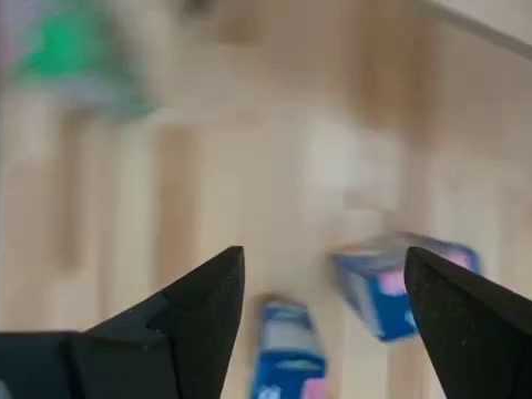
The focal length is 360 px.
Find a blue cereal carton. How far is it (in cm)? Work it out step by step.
Location: (290, 369)
Opposite edges: (259, 349), (323, 353)
Apparent span = √((323 - 259)² + (353 - 349)²) = 64 px
Real span ≈ 4.0 cm
Depth = focal length · real span / apparent span = 360 · 4.0 / 64 = 22.5 cm
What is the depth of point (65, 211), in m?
0.313
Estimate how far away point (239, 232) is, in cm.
32.6
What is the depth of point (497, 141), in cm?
34.7
